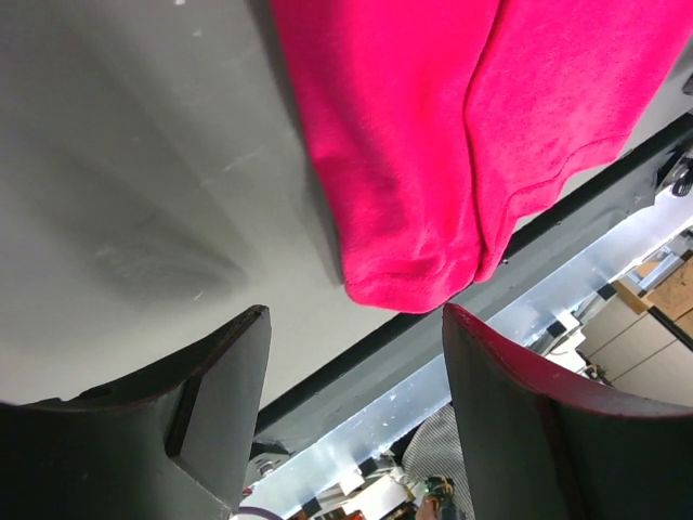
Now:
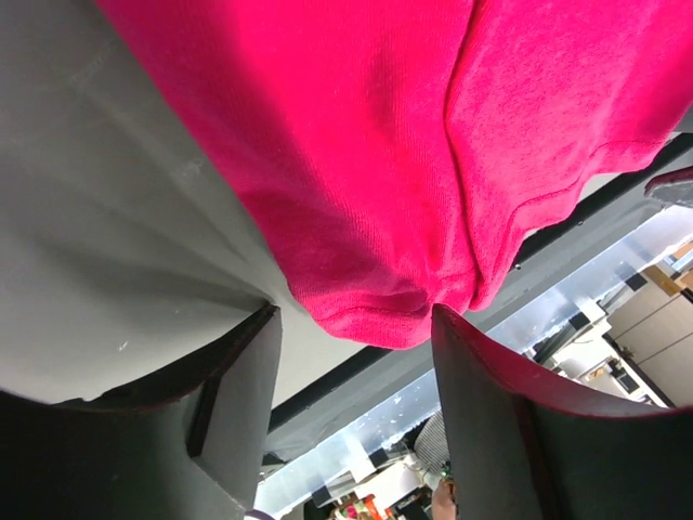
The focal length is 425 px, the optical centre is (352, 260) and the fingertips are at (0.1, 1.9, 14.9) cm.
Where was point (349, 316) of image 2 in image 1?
[376, 282]
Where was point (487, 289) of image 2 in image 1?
[491, 260]
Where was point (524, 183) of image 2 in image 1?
[518, 173]
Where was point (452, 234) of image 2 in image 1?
[464, 208]
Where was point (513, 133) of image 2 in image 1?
[511, 128]
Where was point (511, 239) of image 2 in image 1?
[507, 222]
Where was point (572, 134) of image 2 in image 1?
[555, 132]
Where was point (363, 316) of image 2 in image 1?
[388, 282]
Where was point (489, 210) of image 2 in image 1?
[492, 193]
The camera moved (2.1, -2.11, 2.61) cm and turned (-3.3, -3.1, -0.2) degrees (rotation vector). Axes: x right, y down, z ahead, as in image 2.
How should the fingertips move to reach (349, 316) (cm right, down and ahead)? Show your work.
In image 1: (376, 282)
Lens distortion: small
Corrected for the turn = (376, 282) rotated by (3.3, 3.1, 0.2) degrees = (399, 258)
Parallax in y = 258 - 316 = -58 px
Pixels from centre = 258 - 260 = -2 px
Depth = (focal length × move down - pixels from centre × move ahead) / parallax = (425 × (-2.11) - (-2) × 2.61) / (-58) = (-896.75 - (-5.22)) / (-58) = -891.53 / (-58) = 15.4 cm
Right of the camera = (x - centre x) × depth / focal length = (349 - 352) × 15.4 / 425 = -0.1 cm
Down from the camera = (y - centre y) × depth / focal length = (316 - 260) × 15.4 / 425 = 2.0 cm
Offset = (right, down, depth) - fingertips = (-0.1, 2.0, 15.4) - (0.1, 1.9, 14.9) = (-0.2, 0.1, 0.5) cm
Between the fingers? yes
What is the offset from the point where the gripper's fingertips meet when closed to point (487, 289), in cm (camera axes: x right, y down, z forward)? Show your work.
In image 1: (491, 260)
Lens distortion: small
Corrected for the turn = (491, 260) rotated by (3.3, 3.1, 0.2) degrees = (517, 236)
Parallax in y = 236 - 289 = -53 px
Pixels from centre = 236 - 260 = -24 px
Depth = (focal length × move down - pixels from centre × move ahead) / parallax = (425 × (-2.11) - (-24) × 2.61) / (-53) = (-896.75 - (-62.64)) / (-53) = -834.11 / (-53) = 15.7 cm
Right of the camera = (x - centre x) × depth / focal length = (487 - 352) × 15.7 / 425 = 5.0 cm
Down from the camera = (y - centre y) × depth / focal length = (289 - 260) × 15.7 / 425 = 1.1 cm
Offset = (right, down, depth) - fingertips = (5.0, 1.1, 15.7) - (0.1, 1.9, 14.9) = (4.9, -0.8, 0.8) cm
Between the fingers? maybe
